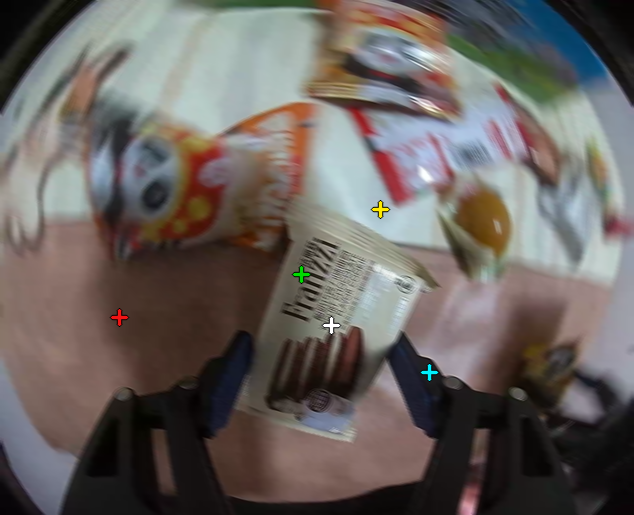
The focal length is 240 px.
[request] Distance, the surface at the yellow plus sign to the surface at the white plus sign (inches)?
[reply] 2.9 inches.
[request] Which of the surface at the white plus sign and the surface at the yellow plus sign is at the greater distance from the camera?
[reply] The surface at the yellow plus sign.
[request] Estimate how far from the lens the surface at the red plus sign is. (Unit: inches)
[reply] 4.6 inches.
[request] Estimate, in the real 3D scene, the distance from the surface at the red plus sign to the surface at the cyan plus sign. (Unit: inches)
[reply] 6.8 inches.
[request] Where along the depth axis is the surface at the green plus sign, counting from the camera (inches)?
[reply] 3.9 inches.
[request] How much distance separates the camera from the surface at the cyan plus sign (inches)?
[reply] 3.1 inches.
